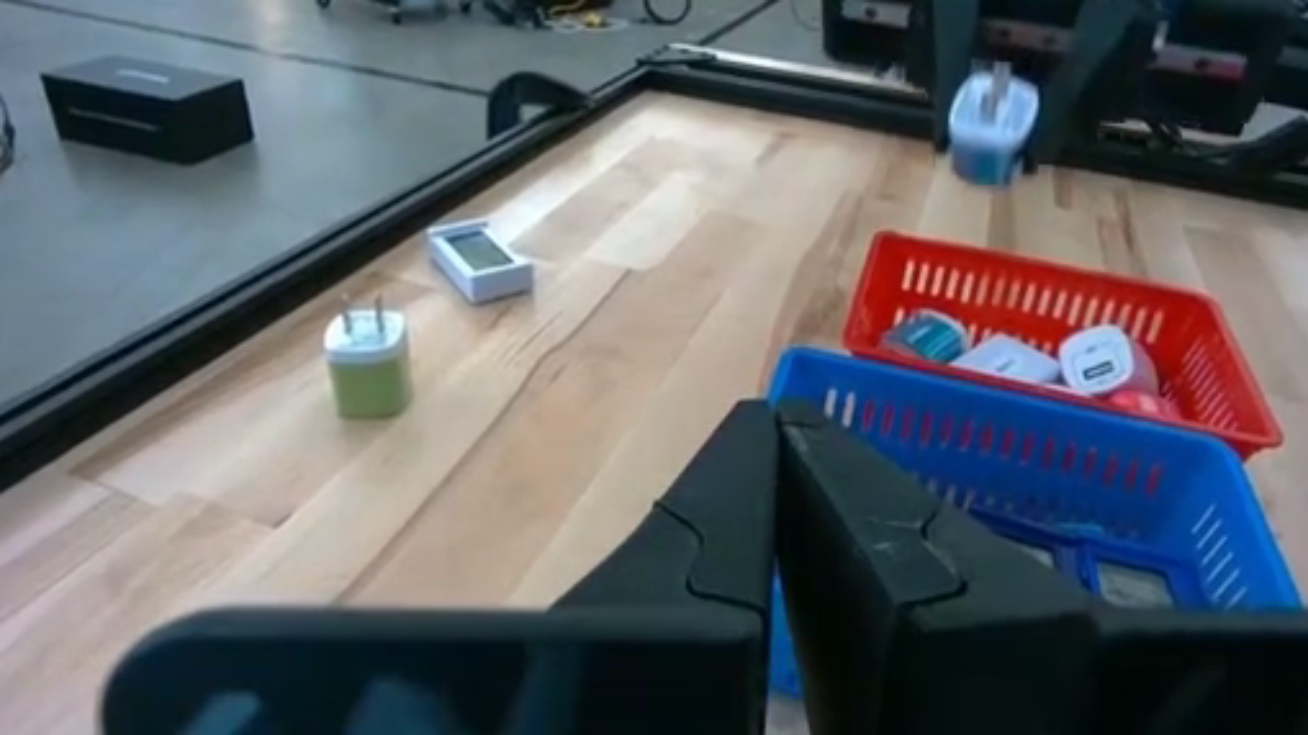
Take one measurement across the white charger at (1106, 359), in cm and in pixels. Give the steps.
Real span ≈ 3.7 cm
Edges: (1060, 359), (1149, 359)
Span in pixels = 1149 − 1060 = 89 px
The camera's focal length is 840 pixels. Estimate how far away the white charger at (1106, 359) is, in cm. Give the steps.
Distance = focal length × real span / span in pixels = 840 × 3.7 / 89 = 34.9 cm
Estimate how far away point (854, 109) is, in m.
0.72
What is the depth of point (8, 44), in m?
3.34
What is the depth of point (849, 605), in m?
0.07
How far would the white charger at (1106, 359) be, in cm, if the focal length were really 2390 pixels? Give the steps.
Distance = focal length × real span / span in pixels = 2390 × 3.7 / 89 = 99.4 cm
